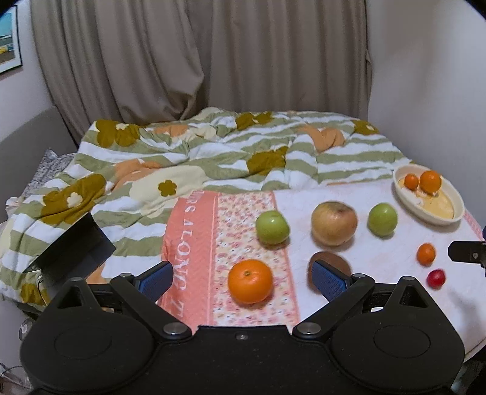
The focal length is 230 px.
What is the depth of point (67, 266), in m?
0.563
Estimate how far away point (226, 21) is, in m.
0.971
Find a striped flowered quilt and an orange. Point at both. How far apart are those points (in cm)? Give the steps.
Striped flowered quilt: at (129, 174), depth ~ 82.2 cm
Orange: at (250, 279), depth ~ 26.3 cm
Offset in the image plane ~ 51.7 cm
Depth offset = 82.2 - 26.3 = 55.9 cm
Straight-line distance = sqrt(offset in the image plane**2 + depth offset**2) = sqrt(51.7**2 + 55.9**2) = 76.1 cm
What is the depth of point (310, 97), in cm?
136.6
